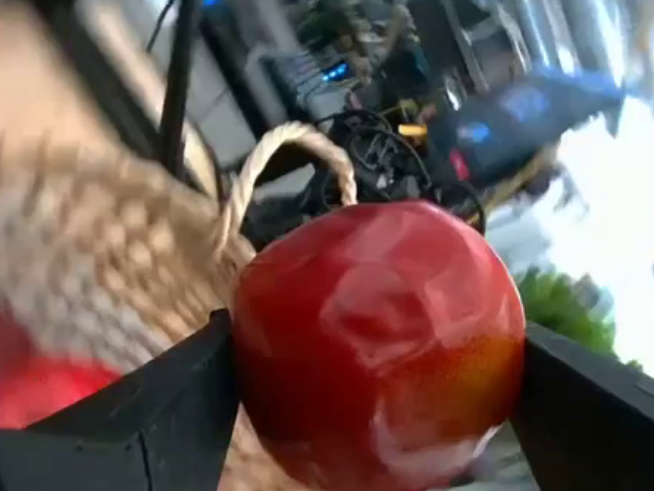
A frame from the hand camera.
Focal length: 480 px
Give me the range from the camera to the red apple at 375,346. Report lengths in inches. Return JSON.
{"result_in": 3.2}
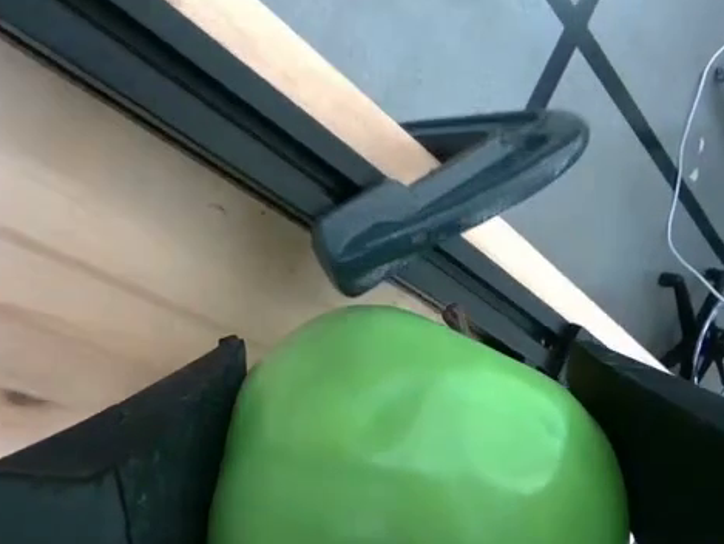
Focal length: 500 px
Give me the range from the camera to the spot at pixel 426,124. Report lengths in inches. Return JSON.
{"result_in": 6.3}
